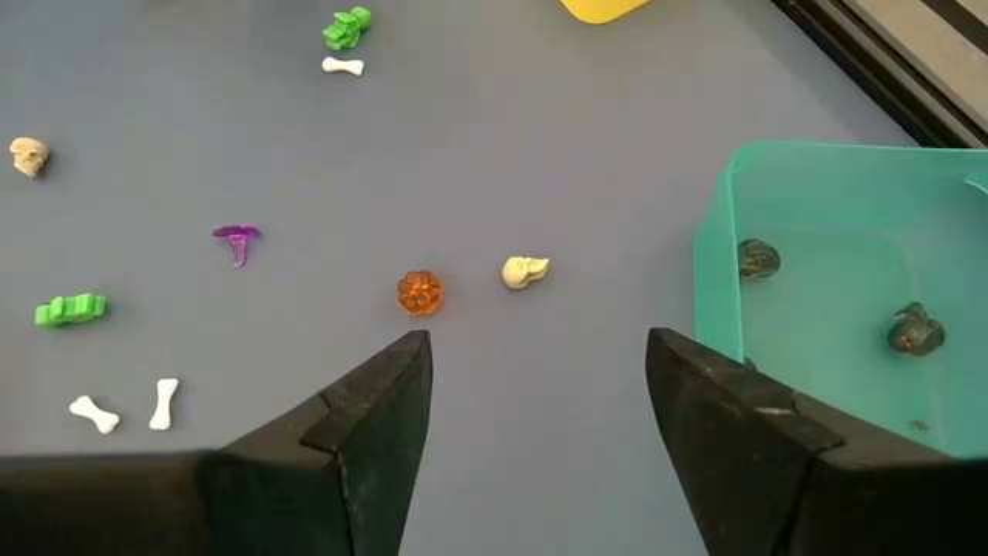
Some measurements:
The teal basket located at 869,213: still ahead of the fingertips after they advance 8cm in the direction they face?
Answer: yes
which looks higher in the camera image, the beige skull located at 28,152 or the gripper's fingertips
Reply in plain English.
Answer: In the camera image, the beige skull located at 28,152 appears higher than the gripper's fingertips.
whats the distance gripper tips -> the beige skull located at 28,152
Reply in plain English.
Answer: It's 35.0cm.
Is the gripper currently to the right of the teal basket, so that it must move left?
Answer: no
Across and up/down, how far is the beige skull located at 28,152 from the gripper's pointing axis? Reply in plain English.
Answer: Go 28.4cm to the left and 2.0cm up.
